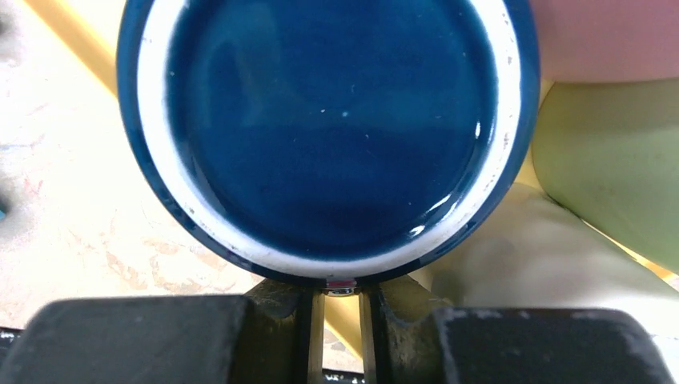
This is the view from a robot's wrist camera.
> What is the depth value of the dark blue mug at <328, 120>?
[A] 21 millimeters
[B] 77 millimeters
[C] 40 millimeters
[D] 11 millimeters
B
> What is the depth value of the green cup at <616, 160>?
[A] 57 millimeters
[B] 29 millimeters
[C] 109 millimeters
C
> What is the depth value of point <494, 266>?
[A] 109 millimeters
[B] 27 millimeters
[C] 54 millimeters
A
